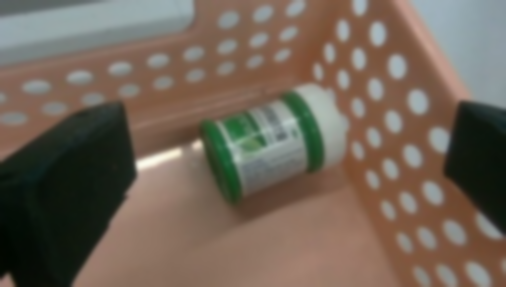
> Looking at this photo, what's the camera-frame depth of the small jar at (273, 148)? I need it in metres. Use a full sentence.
The distance between the lens and the small jar at (273, 148) is 0.135 m.
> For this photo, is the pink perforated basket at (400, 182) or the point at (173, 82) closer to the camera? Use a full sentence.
In the depth comparison of the pink perforated basket at (400, 182) and the point at (173, 82), the closer one is the pink perforated basket at (400, 182).
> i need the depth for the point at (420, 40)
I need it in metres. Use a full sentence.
The estimated depth of the point at (420, 40) from the camera is 0.107 m.
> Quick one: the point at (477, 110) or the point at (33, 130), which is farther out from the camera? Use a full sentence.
Looking at the point at (33, 130) and the point at (477, 110), the one further back is the point at (33, 130).
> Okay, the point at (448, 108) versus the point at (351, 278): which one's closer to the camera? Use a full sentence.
In this photo, of the point at (448, 108) and the point at (351, 278), the one closer to the camera is the point at (448, 108).
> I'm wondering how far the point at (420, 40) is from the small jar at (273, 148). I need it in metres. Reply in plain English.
Straight-line distance, the small jar at (273, 148) to the point at (420, 40): 0.066 m.
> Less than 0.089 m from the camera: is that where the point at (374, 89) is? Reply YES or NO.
NO
